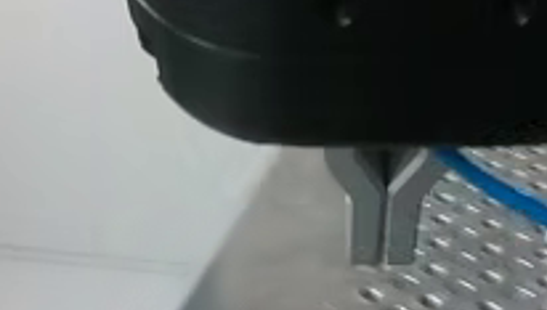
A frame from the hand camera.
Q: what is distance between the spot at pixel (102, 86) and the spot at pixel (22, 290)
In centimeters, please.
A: 42.3cm
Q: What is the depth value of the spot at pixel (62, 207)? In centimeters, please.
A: 153.1cm
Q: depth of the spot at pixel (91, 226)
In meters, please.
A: 1.531m
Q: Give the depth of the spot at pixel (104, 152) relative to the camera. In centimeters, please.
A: 145.4cm
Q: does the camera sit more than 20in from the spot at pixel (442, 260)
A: no
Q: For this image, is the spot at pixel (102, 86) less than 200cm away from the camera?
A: yes
